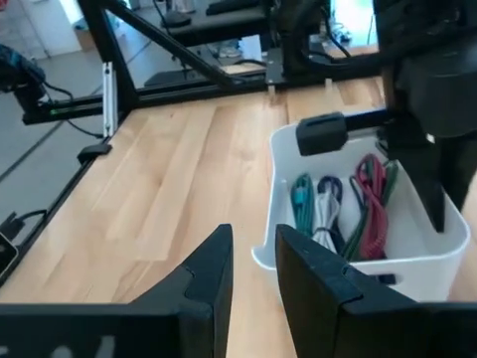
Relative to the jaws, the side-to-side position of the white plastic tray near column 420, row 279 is 11 centimetres right.
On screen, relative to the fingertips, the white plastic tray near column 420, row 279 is lower.
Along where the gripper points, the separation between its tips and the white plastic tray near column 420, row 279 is 7 centimetres.
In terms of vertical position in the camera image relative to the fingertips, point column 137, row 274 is further down.
